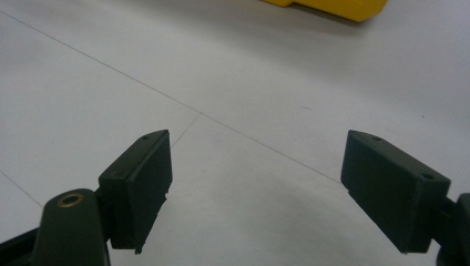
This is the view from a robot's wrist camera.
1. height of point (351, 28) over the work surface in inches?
0.0
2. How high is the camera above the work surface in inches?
4.9
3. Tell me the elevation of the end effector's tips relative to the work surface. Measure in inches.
1.1
